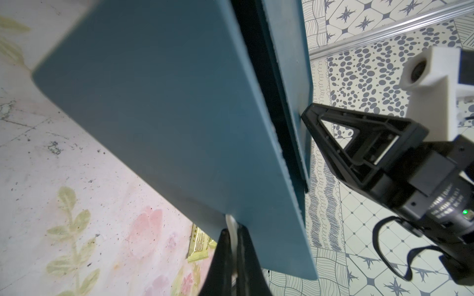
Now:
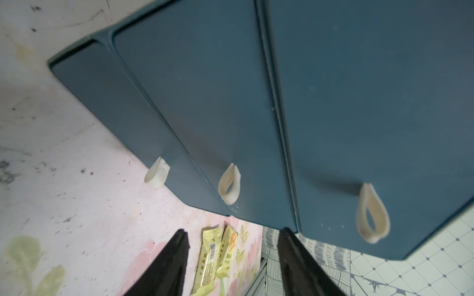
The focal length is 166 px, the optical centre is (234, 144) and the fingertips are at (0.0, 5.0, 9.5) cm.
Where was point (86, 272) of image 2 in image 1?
[103, 218]
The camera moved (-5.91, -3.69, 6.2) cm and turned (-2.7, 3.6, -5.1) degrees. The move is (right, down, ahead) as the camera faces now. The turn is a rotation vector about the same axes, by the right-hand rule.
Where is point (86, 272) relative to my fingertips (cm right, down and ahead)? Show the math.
Match in image 1: (103, 218)
Lens distortion: small
Without the rotation = (103, 218) rotated by (2.7, -3.6, 5.1) degrees = (82, 200)
Disparity in y = 200 − 272 = -72 px
Pixels from centre = 200 − 144 = 56 px
Depth = (focal length × move down − pixels from centre × move ahead) / disparity = (166 × (-3.69) − 56 × 6.2) / (-72) = (-612.54 − 347.2) / (-72) = -959.74 / (-72) = 13.3 cm
Right of the camera ≈ -11.9 cm
Down from the camera ≈ 9.6 cm
Offset = (right, down, depth) − fingertips = (-11.9, 9.6, 13.3) − (0.0, 5.0, 9.5) = (-11.9, 4.6, 3.8) cm
Would closing now pinch that exact spot? no
